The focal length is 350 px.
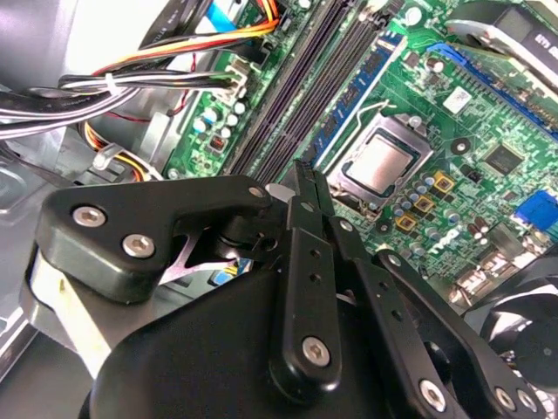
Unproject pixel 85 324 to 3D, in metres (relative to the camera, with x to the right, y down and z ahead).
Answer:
(-0.039, 0.024, 0.069)

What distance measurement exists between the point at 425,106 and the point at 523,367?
0.154 meters

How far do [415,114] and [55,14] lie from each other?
0.224 m

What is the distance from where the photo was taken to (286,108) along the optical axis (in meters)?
0.207

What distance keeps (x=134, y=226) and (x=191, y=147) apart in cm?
15.7

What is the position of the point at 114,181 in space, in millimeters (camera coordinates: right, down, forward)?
(-99, -16, 209)

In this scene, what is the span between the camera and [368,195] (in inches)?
9.20

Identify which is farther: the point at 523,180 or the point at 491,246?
the point at 491,246

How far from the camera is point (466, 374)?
0.089 meters

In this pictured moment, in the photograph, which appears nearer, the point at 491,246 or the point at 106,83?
the point at 106,83

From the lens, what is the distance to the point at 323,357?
0.065 m

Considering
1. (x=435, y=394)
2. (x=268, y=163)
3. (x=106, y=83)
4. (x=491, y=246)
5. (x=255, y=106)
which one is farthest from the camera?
(x=491, y=246)

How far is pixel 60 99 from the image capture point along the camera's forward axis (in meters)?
0.155

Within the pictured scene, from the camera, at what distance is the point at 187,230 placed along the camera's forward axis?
9.7 centimetres

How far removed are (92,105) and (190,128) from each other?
0.224 feet

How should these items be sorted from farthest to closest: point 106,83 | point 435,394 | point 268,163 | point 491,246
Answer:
point 491,246, point 268,163, point 106,83, point 435,394

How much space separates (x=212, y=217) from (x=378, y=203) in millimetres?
161

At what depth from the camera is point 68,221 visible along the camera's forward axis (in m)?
0.071

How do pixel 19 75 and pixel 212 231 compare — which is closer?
pixel 212 231

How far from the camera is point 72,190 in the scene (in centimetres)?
7.9

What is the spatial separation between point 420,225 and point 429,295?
0.152 m

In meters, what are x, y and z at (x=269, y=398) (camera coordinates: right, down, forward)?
(-0.001, 0.034, 0.061)

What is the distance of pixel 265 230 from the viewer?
114 mm
